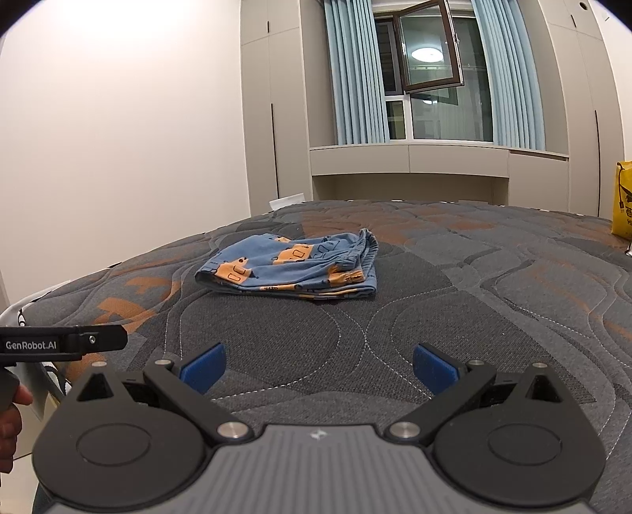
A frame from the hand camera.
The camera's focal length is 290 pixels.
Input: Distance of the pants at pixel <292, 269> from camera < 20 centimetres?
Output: No.
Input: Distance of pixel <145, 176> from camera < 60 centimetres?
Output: No.
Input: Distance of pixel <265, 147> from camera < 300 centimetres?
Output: Yes.
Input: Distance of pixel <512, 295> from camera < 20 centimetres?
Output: No.
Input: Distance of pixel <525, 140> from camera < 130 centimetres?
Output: No.
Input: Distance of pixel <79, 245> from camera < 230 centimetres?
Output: Yes.
